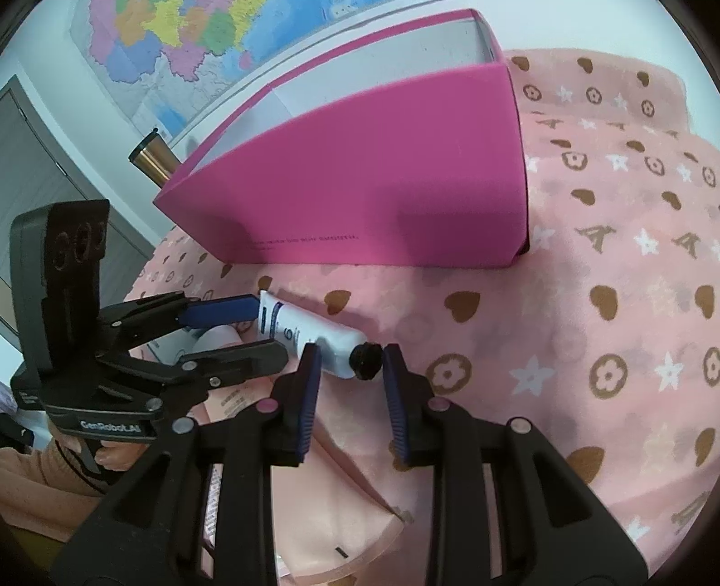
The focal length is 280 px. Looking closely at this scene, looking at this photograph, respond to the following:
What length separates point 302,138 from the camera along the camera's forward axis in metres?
0.10

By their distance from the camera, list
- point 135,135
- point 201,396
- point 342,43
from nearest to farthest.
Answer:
point 201,396, point 342,43, point 135,135

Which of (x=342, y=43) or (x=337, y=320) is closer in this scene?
(x=337, y=320)

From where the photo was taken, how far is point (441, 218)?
121 millimetres

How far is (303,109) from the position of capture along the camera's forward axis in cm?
32.5

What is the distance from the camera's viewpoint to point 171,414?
0.08 meters

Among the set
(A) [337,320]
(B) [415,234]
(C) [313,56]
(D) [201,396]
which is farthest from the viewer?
(C) [313,56]

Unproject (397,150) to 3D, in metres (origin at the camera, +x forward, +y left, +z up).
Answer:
(0.095, -0.015, 0.053)

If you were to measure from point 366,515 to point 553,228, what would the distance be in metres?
0.17

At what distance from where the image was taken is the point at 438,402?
0.260 ft

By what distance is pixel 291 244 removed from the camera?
0.19m

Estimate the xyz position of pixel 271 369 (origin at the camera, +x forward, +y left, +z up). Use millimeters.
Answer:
(130, 44, -38)

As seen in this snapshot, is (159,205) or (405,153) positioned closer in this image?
(405,153)

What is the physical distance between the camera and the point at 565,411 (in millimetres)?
85

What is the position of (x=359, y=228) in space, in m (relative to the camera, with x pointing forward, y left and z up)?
(0.150, 0.000, 0.035)

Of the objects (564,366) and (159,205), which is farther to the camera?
(159,205)

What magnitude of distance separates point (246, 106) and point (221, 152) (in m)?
0.08

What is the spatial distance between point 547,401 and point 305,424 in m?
0.10

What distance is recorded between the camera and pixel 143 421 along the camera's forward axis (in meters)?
0.07

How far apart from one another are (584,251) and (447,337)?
3.59 inches

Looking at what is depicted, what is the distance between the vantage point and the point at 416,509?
0.09m

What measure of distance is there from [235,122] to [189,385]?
1.015 ft

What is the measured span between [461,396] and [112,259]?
1.60m
